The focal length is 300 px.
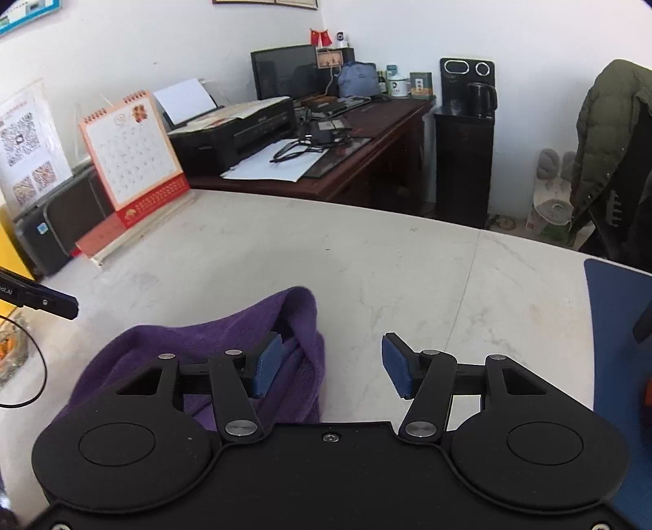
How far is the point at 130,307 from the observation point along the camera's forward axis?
35.6 cm

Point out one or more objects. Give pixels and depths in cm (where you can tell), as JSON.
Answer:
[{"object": "dark desk", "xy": [388, 124], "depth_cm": 92.4}, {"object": "red desk calendar", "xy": [131, 163], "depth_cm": 46.0}, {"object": "blue mat", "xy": [620, 326]}]

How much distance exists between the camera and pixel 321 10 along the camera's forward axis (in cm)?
136.3

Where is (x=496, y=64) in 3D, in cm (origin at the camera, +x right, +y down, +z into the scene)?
(87.5, -107.5, 115.6)

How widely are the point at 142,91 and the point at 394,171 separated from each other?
3.920 ft

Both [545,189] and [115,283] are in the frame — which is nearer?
[115,283]

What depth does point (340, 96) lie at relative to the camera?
1417 millimetres

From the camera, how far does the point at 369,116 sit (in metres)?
1.035

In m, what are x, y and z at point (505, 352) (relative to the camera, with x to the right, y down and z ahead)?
(0.155, 0.072, 0.231)

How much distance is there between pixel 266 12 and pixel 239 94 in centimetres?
51.6

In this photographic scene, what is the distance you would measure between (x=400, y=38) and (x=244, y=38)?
2.832ft

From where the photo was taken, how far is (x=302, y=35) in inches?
52.02

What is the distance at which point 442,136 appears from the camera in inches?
51.27

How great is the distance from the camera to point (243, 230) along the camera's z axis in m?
0.457

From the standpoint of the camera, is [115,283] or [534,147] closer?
[115,283]

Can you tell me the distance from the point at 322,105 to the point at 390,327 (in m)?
1.216

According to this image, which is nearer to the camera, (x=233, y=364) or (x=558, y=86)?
(x=233, y=364)

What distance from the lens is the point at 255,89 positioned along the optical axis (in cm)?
113.0
